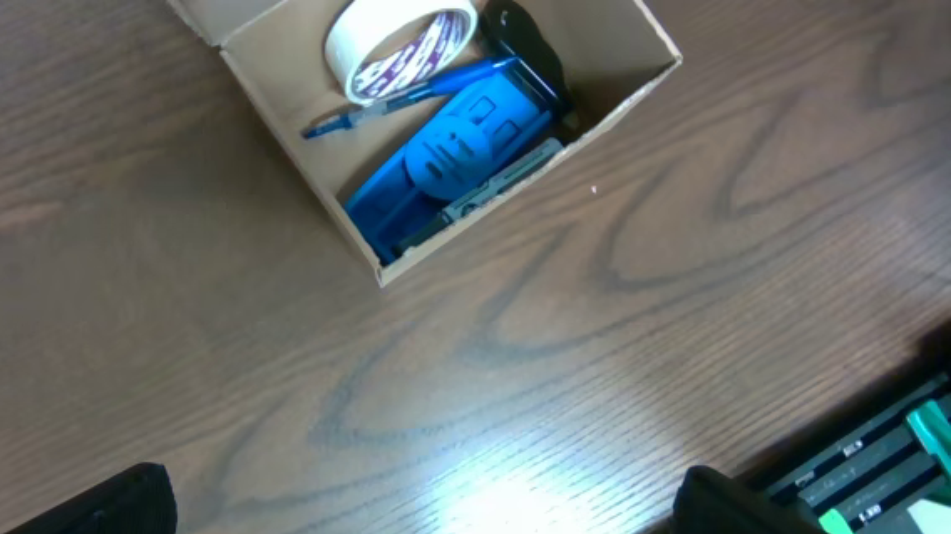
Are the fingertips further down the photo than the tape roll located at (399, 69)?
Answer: yes
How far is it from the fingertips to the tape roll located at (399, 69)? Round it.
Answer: 30 cm
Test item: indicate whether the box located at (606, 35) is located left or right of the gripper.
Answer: right
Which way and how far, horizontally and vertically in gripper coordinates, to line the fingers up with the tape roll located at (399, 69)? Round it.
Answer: left by 1 cm and up by 5 cm
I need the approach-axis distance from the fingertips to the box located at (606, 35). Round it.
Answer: 27 cm
